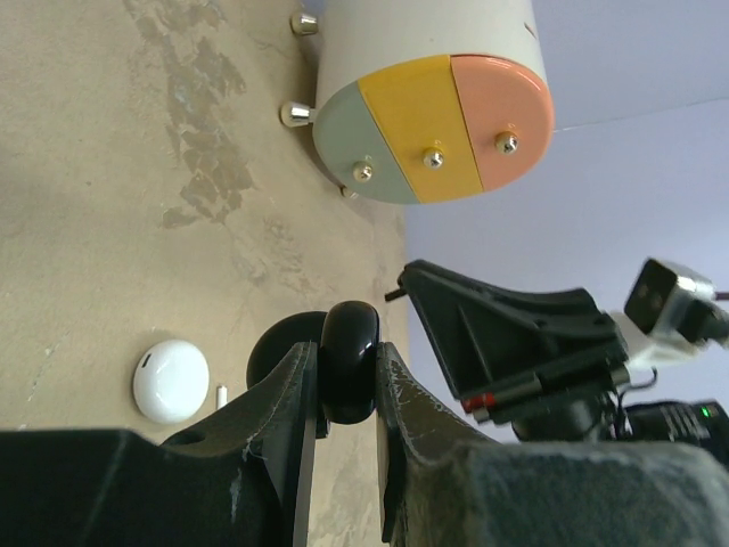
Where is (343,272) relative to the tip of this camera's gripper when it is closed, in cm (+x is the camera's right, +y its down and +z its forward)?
(-2.5, -3.0, 40.5)

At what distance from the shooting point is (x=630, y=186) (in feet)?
2.509

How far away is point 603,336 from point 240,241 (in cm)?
27.1

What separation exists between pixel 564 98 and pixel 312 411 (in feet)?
2.570

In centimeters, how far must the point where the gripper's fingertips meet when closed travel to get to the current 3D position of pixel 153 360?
15.6

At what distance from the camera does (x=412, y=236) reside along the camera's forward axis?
0.872 m

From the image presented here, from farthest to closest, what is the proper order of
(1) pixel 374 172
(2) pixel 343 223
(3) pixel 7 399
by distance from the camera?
1. (2) pixel 343 223
2. (1) pixel 374 172
3. (3) pixel 7 399

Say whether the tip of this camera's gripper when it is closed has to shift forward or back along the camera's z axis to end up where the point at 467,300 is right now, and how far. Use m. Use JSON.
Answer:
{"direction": "forward", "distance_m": 0.115}

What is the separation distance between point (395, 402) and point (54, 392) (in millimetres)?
198

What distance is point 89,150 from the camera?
0.240 metres

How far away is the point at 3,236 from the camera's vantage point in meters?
0.196

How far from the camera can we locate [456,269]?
0.828m

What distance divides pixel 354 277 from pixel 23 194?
41.2 cm

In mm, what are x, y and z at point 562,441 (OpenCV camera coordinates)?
(121, 103, 277)

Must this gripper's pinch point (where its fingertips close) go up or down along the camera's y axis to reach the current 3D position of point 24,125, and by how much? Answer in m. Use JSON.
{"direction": "up", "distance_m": 0.097}

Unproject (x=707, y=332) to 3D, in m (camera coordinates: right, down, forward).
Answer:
(0.189, 0.031, 0.245)

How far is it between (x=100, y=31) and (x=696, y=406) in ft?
1.379

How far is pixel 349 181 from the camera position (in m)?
0.512

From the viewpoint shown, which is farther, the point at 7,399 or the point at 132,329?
the point at 132,329

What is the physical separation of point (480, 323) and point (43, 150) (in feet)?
0.813

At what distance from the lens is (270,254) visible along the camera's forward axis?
402 millimetres

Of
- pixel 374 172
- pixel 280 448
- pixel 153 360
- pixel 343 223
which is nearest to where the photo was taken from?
pixel 280 448

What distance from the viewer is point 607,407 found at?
0.284 meters

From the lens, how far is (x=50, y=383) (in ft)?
0.684

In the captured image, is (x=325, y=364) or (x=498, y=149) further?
(x=498, y=149)

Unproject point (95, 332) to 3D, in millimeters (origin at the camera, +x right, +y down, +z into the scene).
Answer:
(-146, 29, 233)

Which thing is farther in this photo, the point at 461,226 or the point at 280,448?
the point at 461,226
